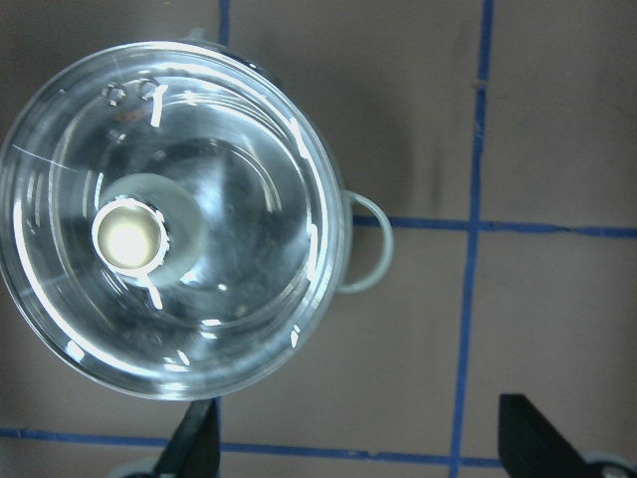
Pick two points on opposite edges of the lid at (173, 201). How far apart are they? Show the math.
Actual size ≈ 24.3 cm
Opposite edges: (173, 42), (173, 398)
Apparent size = 398 - 42 = 356 px
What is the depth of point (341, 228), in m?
0.321
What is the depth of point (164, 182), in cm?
28.3
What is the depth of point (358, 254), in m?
0.448
